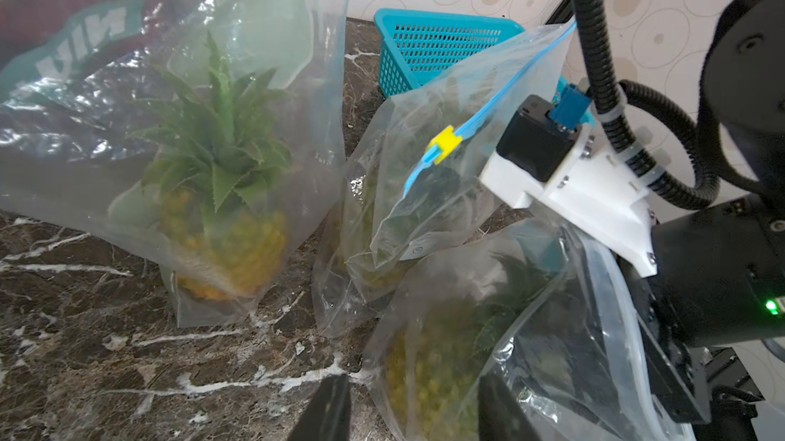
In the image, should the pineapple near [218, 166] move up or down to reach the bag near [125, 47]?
Up
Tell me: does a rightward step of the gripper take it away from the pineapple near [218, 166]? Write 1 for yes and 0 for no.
1
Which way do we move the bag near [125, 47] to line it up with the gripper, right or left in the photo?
Right
